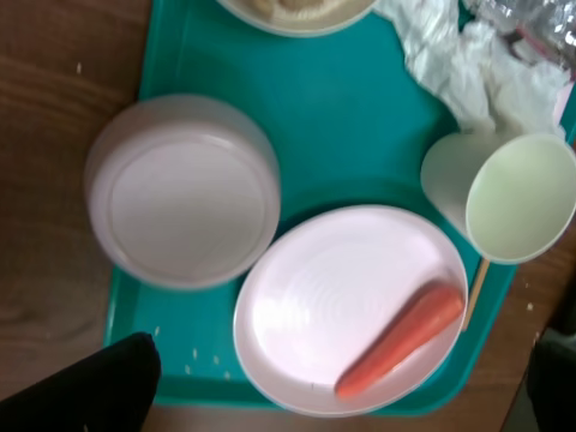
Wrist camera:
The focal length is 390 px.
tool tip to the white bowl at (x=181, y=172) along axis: 11.8 cm
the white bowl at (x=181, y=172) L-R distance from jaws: 8.3 cm left
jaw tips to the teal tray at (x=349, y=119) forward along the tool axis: 20.0 cm
